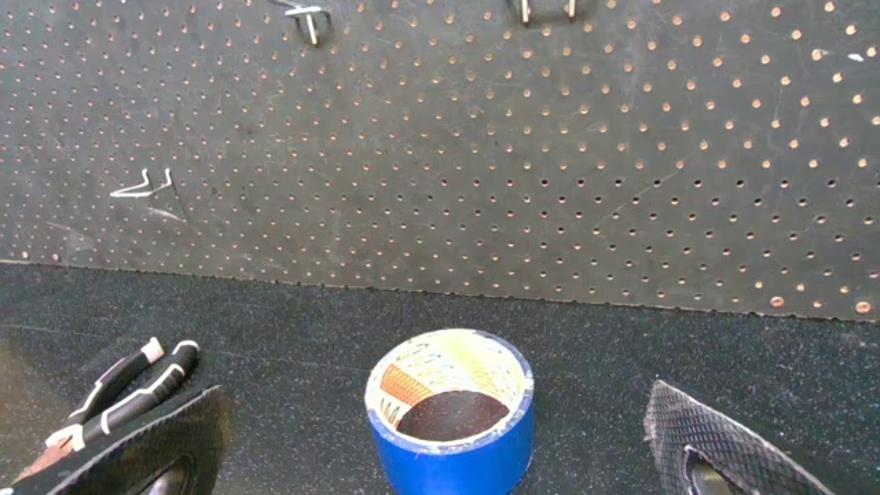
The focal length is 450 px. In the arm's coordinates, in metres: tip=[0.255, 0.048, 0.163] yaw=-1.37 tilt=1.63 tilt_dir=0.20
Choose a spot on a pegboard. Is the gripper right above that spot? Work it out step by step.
Pegboard: at (481, 153)
Spot straight below the gripper: below the picture
Offset right in the picture: about 0.010 m
Offset up in the picture: about 0.274 m
Picture right, in the arm's axes = (cos(yaw), sin(yaw)) = (cos(-1.37), sin(-1.37)) = (0.199, -0.980)
Picture up, in the arm's axes = (-sin(yaw), cos(yaw)) = (0.980, 0.199)
Move = offset right * picture right + offset up * picture up = 0.010 * (0.199, -0.980) + 0.274 * (0.980, 0.199) = (0.271, 0.045) m
New position = tip + move = (0.255, 0.048) + (0.271, 0.045) = (0.526, 0.093) m
Length of the move = sqrt(0.271^2 + 0.045^2) = 0.275 m
Lined up (within 0.02 m)? 0.275 >= 0.02, so no
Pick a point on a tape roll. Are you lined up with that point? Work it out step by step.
Tape roll: at (453, 414)
Spot straight below the gripper: below the picture
Offset right in the picture: about -0.018 m
Offset up in the picture: about 0.133 m
Picture right, in the arm's axes = (cos(yaw), sin(yaw)) = (cos(-1.37), sin(-1.37)) = (0.199, -0.980)
Picture up, in the arm's axes = (-sin(yaw), cos(yaw)) = (0.980, 0.199)
Move = offset right * picture right + offset up * picture up = -0.018 * (0.199, -0.980) + 0.133 * (0.980, 0.199) = (0.127, 0.044) m
New position = tip + move = (0.255, 0.048) + (0.127, 0.044) = (0.382, 0.092) m
Length of the move = sqrt(0.127^2 + 0.044^2) = 0.134 m
Lined up (within 0.02 m)? 0.134 >= 0.02, so no
